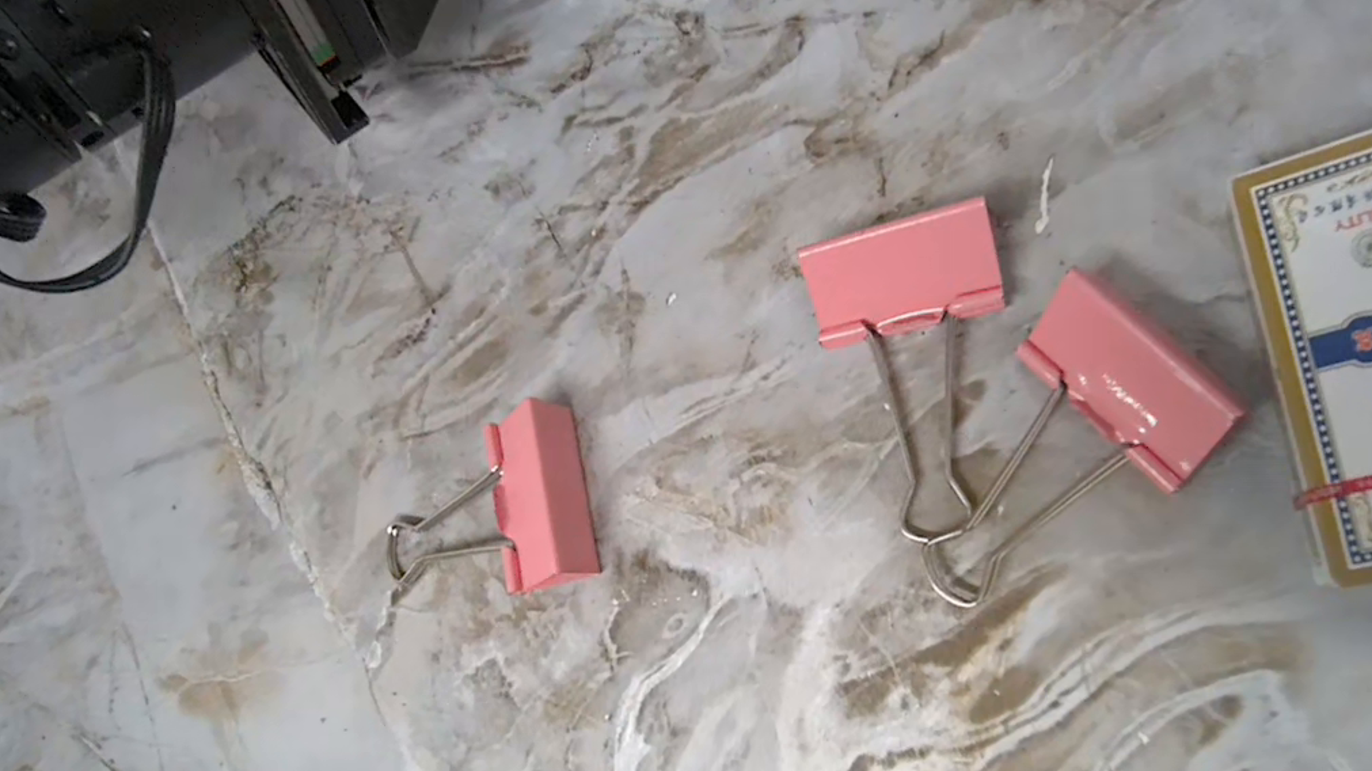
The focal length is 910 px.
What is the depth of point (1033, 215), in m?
0.239
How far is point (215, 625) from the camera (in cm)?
33.6
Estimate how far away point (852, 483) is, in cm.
25.1
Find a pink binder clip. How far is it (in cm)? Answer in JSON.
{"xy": [1166, 413], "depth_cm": 21.1}
